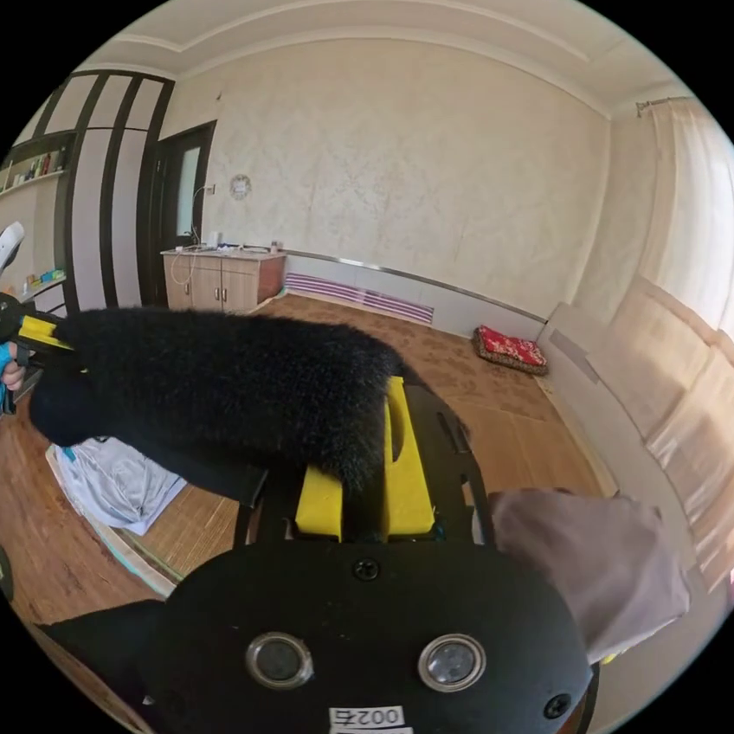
(1) Under 1 m from the camera, the point at column 543, row 240?
Solution: Nope.
(2) Check whether the distance from the camera to the point at column 374, row 234 is below 3 m.
Solution: Yep.
(3) Work out how far the point at column 365, row 319 is from the camera's viewpoint. Use metres. Tell me briefly.
Solution: The point at column 365, row 319 lies at roughly 1.72 m from the camera.
(4) So how far away from us is the point at column 169, row 285 in this picture, in metres? Tell me briefly.
Solution: The point at column 169, row 285 sits 1.70 m from the camera.
(5) Along the viewing direction, how far away is the point at column 393, row 167, in metres? Tell me briefly.
Solution: The point at column 393, row 167 is at a depth of 1.43 m.
